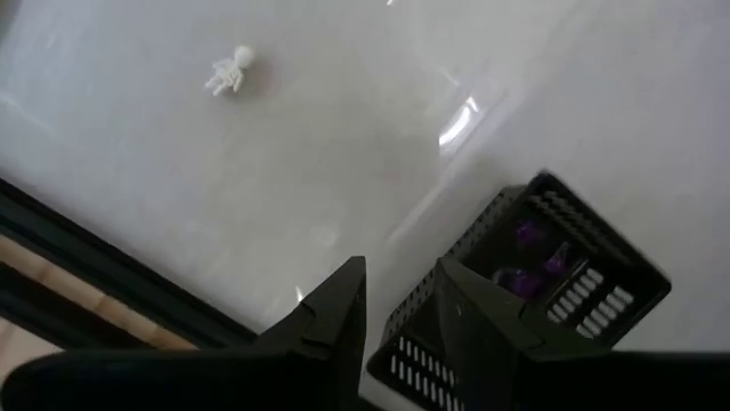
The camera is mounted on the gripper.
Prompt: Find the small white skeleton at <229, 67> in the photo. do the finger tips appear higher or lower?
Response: lower

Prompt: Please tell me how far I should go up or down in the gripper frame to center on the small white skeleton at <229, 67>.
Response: up: 5.9 cm

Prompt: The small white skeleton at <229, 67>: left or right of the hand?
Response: left

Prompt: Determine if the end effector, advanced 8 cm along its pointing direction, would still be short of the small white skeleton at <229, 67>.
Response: yes

